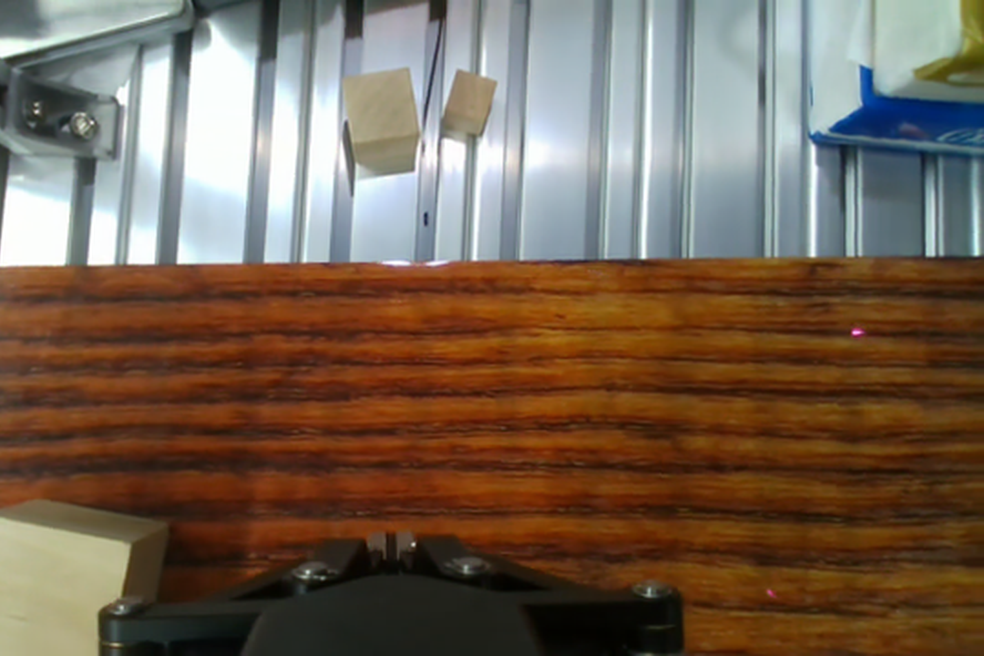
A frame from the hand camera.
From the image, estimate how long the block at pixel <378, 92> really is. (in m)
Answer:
0.046 m
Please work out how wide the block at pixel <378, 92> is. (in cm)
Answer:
3.1 cm
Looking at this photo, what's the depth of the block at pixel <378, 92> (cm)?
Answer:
36.3 cm
